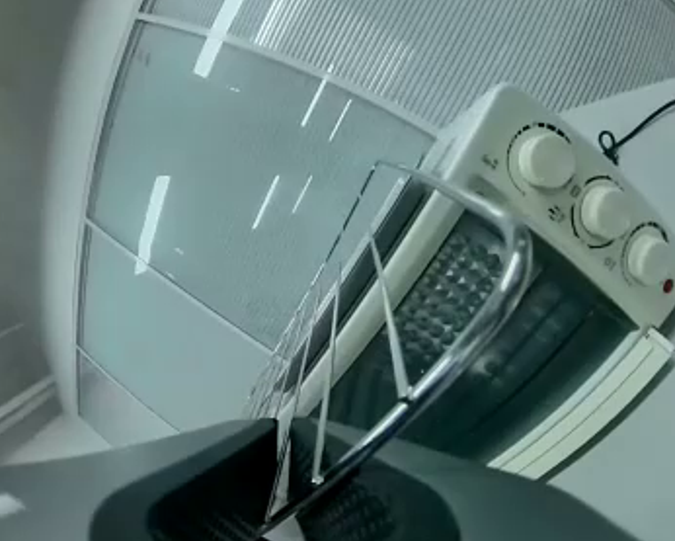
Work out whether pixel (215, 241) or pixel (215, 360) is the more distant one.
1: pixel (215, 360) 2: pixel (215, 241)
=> 1
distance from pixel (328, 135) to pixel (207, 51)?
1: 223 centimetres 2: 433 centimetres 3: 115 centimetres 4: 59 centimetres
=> 4
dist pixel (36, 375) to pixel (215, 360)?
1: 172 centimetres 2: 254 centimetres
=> 2
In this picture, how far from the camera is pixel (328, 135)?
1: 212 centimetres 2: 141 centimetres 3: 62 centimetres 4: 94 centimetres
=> 4
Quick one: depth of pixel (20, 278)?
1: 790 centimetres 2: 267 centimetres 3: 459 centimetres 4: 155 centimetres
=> 4
